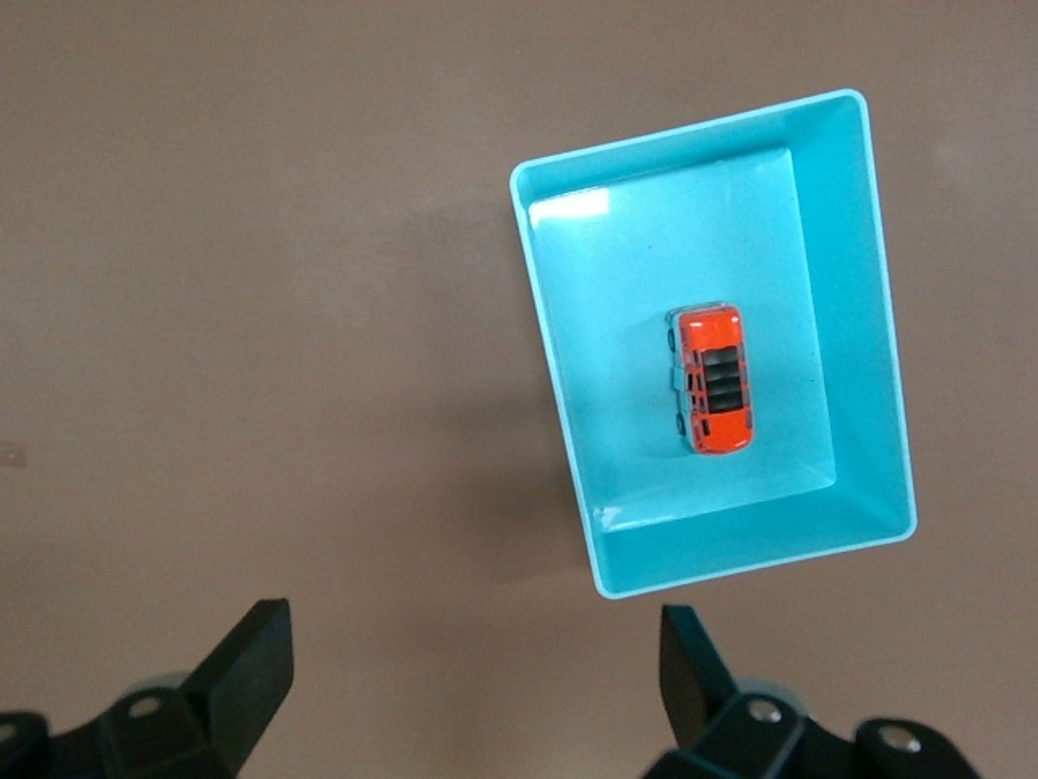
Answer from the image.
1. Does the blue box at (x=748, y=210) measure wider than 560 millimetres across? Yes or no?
No
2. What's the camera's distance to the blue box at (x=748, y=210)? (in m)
About 0.521 metres
